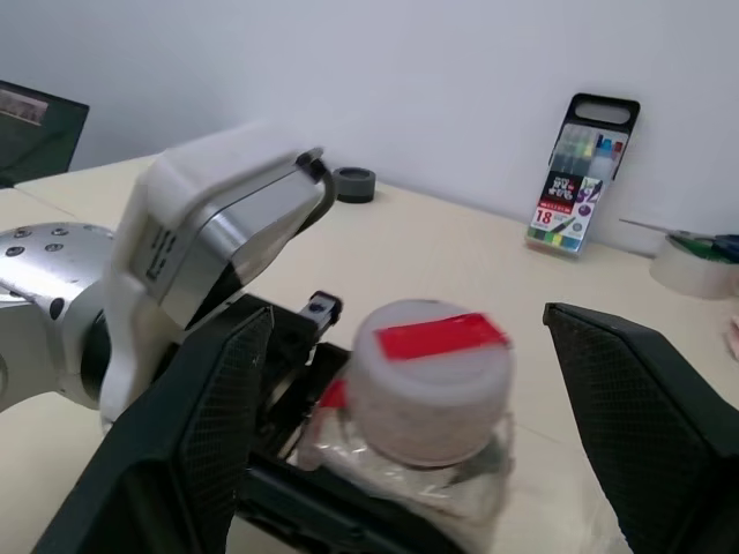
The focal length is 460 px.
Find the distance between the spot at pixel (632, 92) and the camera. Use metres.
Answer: 0.578 metres or so.
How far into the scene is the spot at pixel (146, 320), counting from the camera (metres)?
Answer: I'd estimate 0.122 metres.
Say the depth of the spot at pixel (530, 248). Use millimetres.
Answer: Looks like 616 millimetres.
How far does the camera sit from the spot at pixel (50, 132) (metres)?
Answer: Depth: 0.884 metres.
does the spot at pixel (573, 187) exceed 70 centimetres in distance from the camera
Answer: nope
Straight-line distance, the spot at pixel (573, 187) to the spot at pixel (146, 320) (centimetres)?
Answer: Best guess: 58.0 centimetres.
